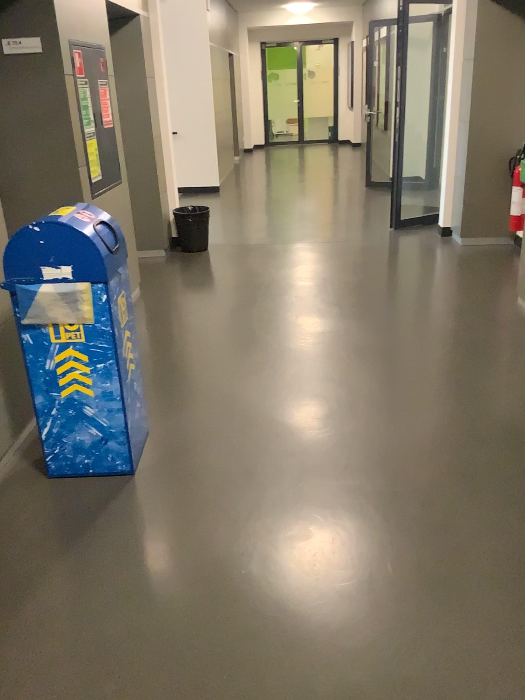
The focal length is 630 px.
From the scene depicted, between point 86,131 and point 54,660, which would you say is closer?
point 54,660

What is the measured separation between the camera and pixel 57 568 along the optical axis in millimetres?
2142

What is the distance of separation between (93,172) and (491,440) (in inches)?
115

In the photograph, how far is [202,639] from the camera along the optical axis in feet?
6.06

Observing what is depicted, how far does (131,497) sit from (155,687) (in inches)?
35.9

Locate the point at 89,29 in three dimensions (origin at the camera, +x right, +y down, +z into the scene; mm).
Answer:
(-1028, -1907, 3744)

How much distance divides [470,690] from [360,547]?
599mm

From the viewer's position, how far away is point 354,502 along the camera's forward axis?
2.43 m

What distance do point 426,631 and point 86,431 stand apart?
1472 mm

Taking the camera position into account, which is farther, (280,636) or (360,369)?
(360,369)

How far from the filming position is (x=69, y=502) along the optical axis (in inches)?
98.2

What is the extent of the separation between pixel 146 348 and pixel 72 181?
1.11 meters

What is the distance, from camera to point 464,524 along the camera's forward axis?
229 centimetres

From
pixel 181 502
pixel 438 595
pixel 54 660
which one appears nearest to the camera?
pixel 54 660

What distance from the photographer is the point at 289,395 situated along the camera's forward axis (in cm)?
329

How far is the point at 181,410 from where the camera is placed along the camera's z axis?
3203mm

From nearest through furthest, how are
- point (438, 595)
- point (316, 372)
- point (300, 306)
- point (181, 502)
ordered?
point (438, 595) → point (181, 502) → point (316, 372) → point (300, 306)

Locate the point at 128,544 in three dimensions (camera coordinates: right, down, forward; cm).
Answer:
(-48, 69, 225)

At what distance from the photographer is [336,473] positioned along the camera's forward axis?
103 inches

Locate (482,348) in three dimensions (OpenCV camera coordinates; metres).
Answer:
(1.30, -0.01, 3.74)

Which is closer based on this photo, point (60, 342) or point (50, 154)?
point (60, 342)

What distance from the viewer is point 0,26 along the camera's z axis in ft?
11.2

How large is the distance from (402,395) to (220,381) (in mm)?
983
